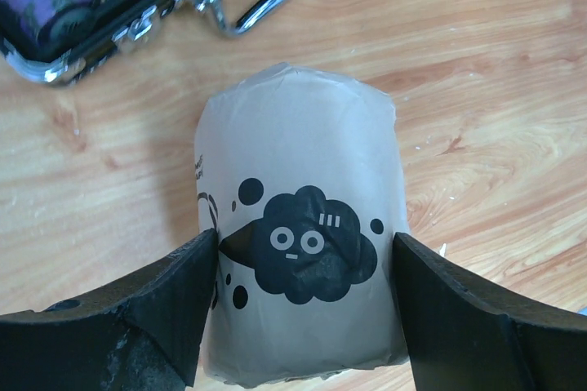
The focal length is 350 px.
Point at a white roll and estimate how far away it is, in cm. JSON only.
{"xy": [299, 174], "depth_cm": 12.5}
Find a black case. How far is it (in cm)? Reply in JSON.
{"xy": [54, 64], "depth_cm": 17.5}
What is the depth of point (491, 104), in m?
0.308
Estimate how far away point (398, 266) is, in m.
0.131
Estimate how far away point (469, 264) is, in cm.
31.2
